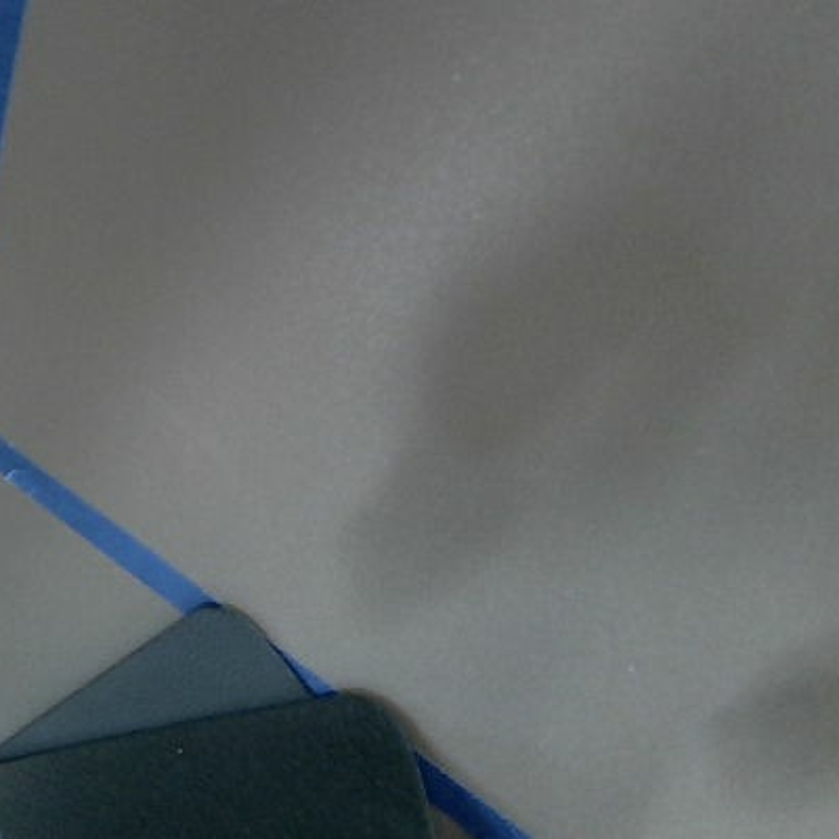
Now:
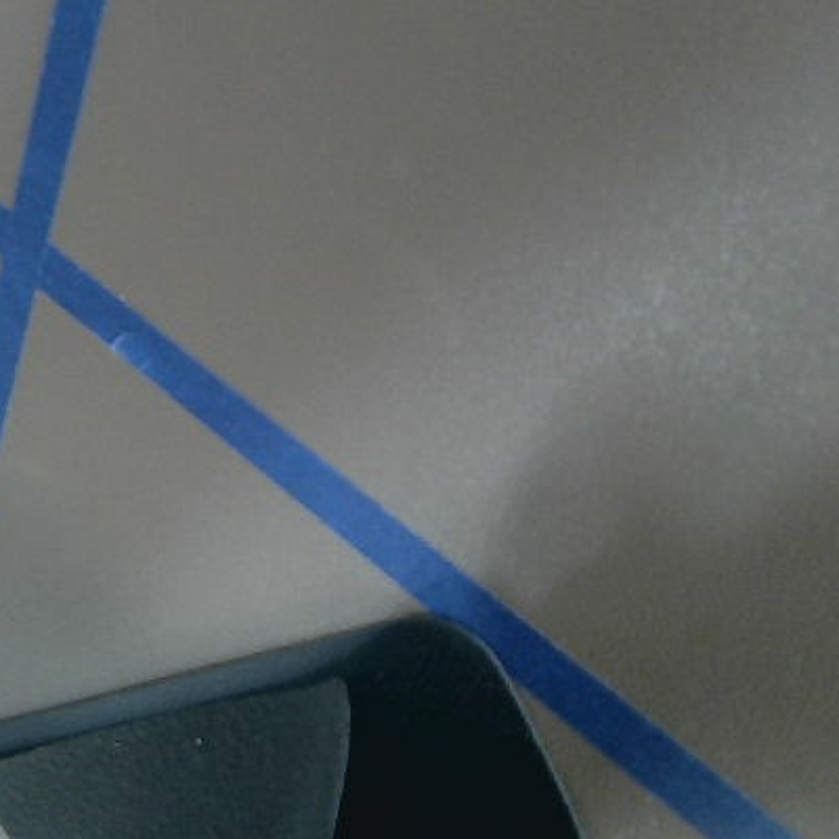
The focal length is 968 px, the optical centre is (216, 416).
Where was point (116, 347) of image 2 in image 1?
[9, 478]
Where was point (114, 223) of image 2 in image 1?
[0, 393]
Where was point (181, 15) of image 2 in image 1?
[34, 265]
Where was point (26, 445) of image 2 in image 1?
out of view
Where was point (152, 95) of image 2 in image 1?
[18, 313]
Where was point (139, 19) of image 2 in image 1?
[5, 264]
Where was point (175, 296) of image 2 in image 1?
[48, 446]
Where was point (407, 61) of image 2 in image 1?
[183, 313]
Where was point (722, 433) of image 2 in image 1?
[394, 548]
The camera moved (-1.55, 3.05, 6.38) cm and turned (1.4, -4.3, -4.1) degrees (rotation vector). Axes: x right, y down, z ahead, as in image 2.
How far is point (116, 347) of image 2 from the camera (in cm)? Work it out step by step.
Match in image 1: (9, 478)
Lens distortion: small
With the camera's turn undone = (9, 478) rotated by (-1.4, 4.3, 4.1) degrees = (79, 489)
Shift in y = 489 - 347 = 142 px
Pixels from centre = 489 - 416 = 73 px
Depth = (focal length * move down - pixels from centre * move ahead) / shift = (968 * 3.05 - 73 * 6.38) / 142 = (2952.4 - 465.74) / 142 = 2486.66 / 142 = 17.5 cm
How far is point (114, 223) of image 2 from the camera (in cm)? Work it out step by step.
Match in image 1: (0, 393)
Lens distortion: small
With the camera's turn undone = (0, 393) rotated by (-1.4, 4.3, 4.1) degrees = (76, 404)
Shift in y = 404 - 223 = 181 px
Pixels from centre = 404 - 416 = -12 px
Depth = (focal length * move down - pixels from centre * move ahead) / shift = (968 * 3.05 - (-12) * 6.38) / 181 = (2952.4 - (-76.56)) / 181 = 3028.96 / 181 = 16.7 cm
